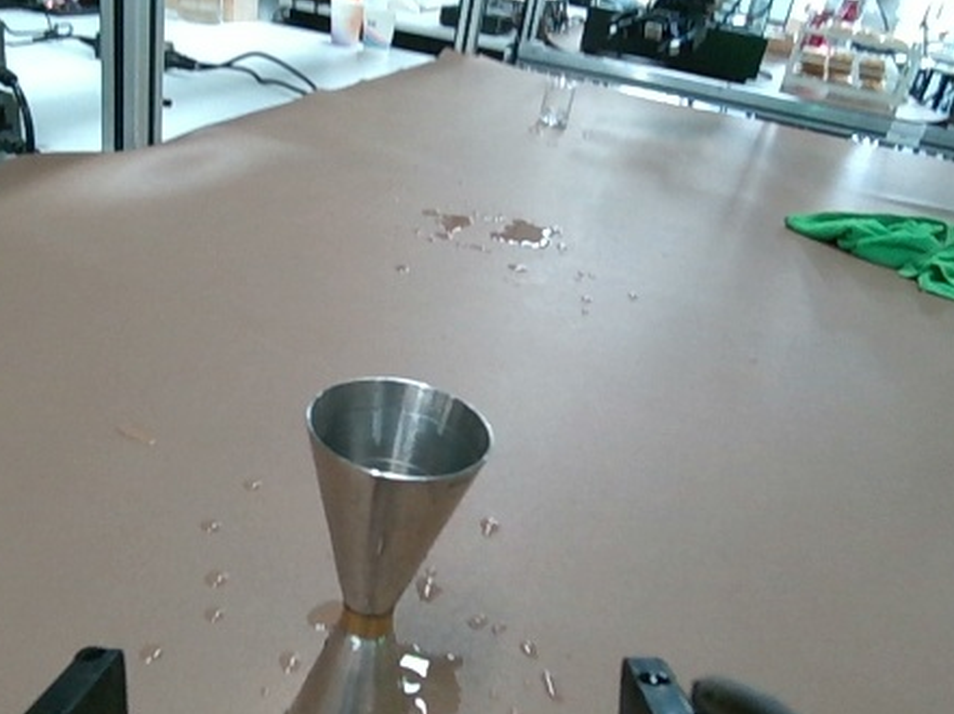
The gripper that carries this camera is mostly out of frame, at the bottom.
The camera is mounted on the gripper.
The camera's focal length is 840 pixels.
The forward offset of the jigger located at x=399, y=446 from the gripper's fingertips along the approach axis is 3 in.
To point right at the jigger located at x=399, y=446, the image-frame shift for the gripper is up.
